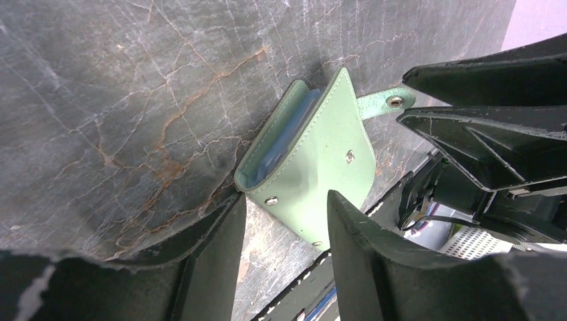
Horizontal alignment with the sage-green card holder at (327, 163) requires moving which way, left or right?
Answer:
right
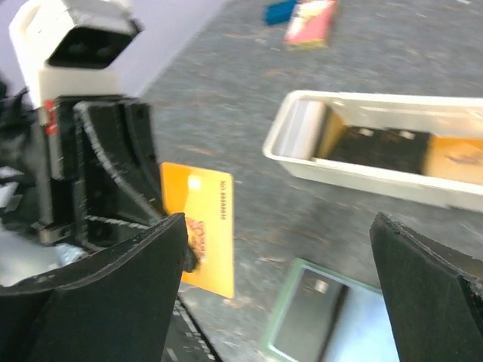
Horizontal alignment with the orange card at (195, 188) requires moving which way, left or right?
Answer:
left
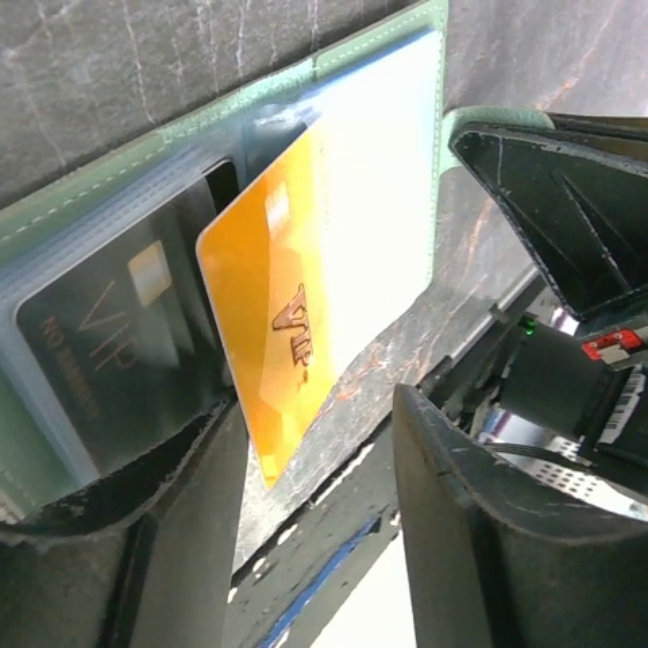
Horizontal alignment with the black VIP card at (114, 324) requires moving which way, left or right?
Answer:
left
